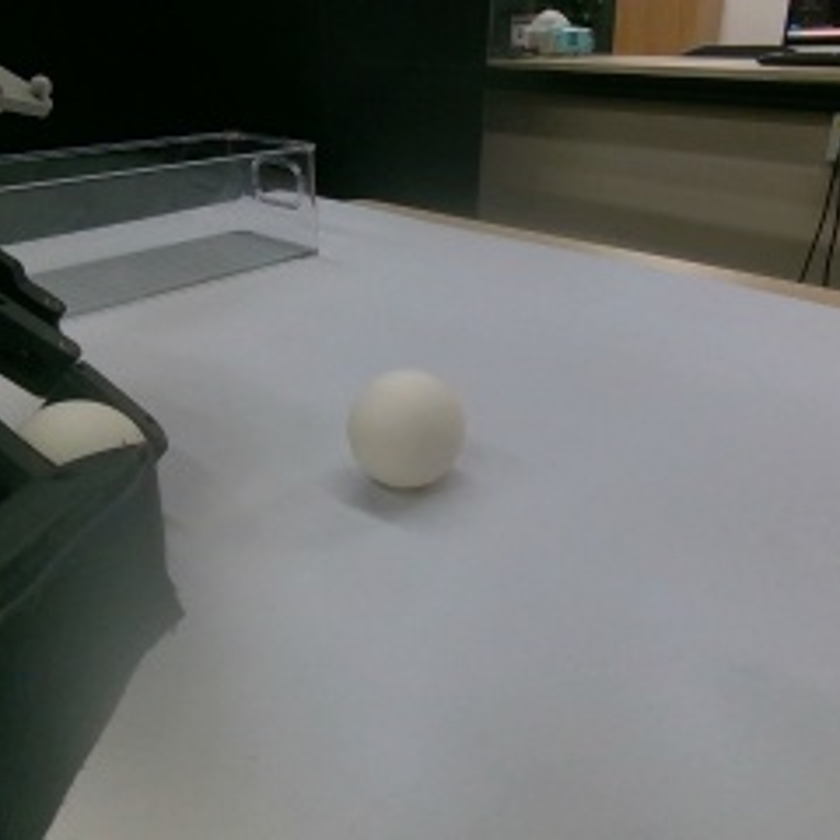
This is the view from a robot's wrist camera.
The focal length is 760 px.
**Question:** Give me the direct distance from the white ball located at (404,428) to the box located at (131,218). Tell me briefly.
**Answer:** About 26.3 centimeters.

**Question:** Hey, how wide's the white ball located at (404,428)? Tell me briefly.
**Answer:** The white ball located at (404,428): about 3.7 centimeters.

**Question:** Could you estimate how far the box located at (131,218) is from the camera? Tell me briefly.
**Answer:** About 41.4 centimeters from the camera.

